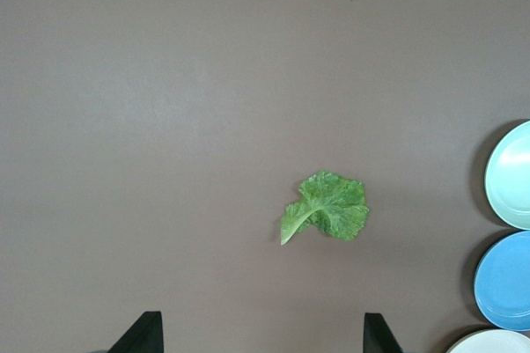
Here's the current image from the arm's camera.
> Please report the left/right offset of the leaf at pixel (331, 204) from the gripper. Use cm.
About 9.2 centimeters to the right, I think.
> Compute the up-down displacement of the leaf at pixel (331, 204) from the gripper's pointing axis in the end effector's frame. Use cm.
Offset is 2.2 centimeters up.
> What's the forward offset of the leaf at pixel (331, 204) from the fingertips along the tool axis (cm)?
43.9 centimeters ahead.
